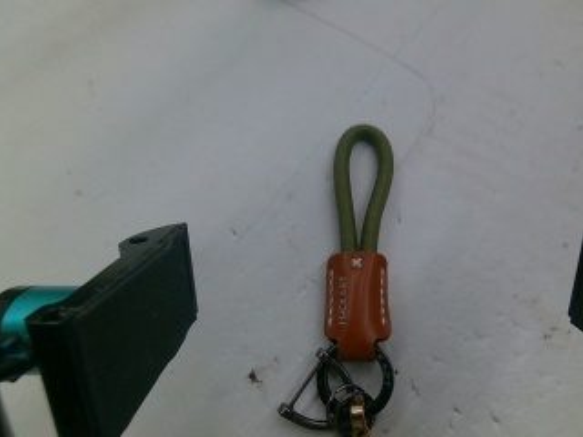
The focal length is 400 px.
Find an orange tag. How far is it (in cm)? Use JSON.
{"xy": [357, 321], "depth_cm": 14.2}
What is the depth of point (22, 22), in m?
0.210
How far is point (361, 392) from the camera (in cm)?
13.8
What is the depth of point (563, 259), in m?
0.171
